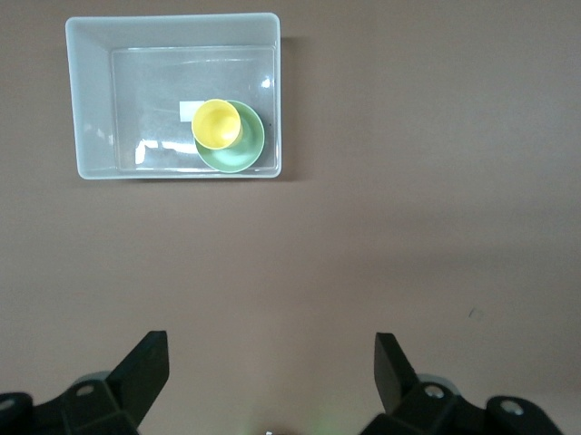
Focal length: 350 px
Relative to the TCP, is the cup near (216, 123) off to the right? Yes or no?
No
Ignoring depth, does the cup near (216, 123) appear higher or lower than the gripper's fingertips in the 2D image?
Higher
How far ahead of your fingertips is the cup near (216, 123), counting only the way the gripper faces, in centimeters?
38.5 centimeters
